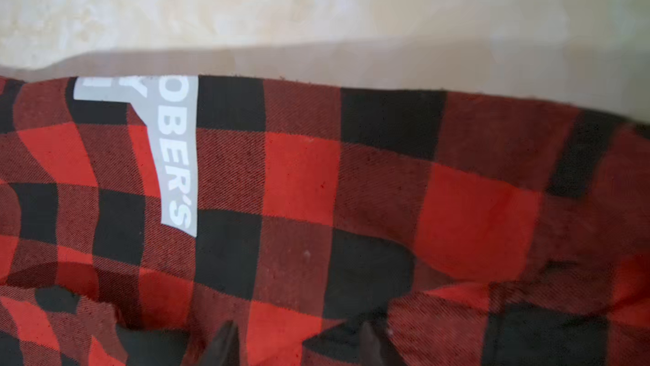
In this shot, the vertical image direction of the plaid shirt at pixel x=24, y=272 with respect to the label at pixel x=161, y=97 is down.
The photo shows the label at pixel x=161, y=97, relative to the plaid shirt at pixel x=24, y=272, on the right.
